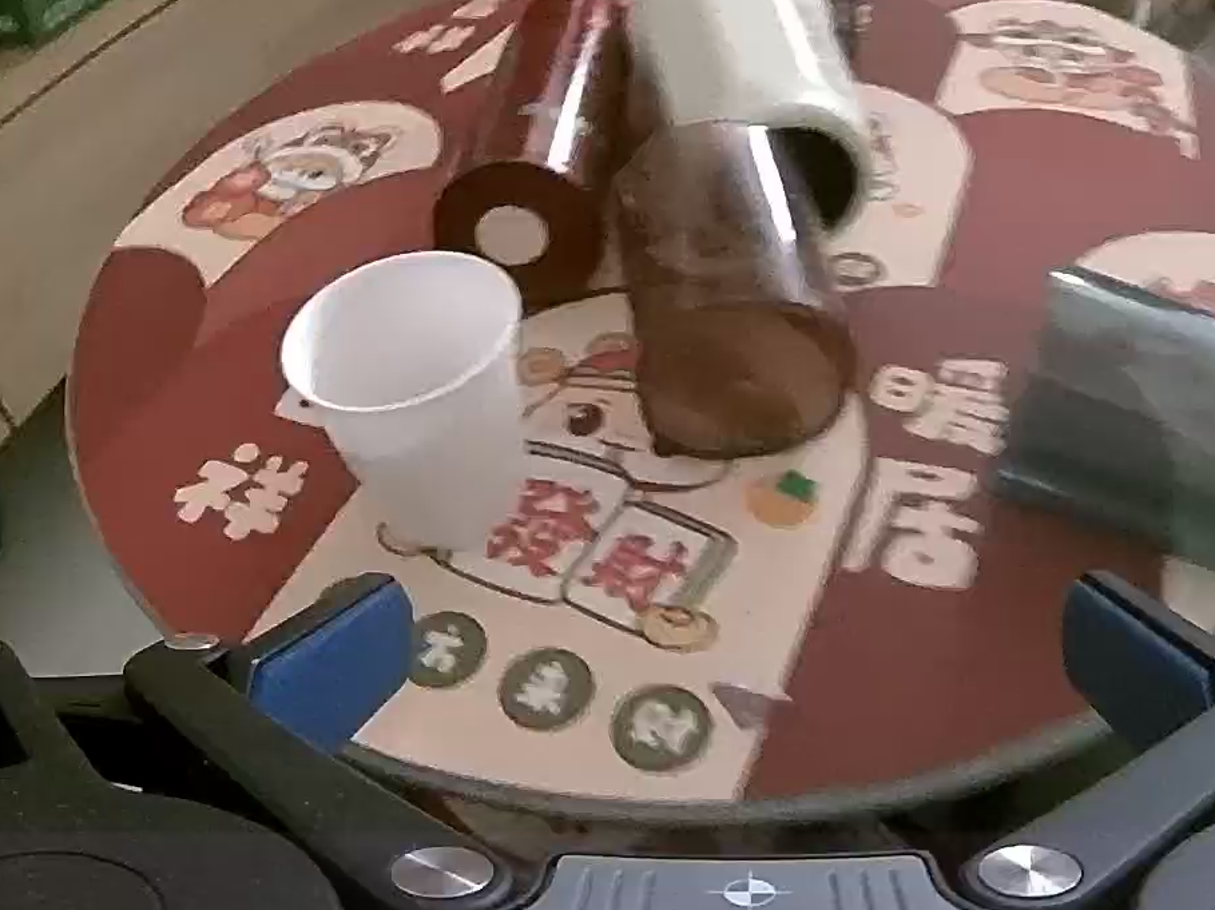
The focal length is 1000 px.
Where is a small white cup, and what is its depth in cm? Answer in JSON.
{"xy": [401, 354], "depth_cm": 28.0}
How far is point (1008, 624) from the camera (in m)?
0.25
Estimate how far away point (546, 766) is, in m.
0.23
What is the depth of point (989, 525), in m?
0.28
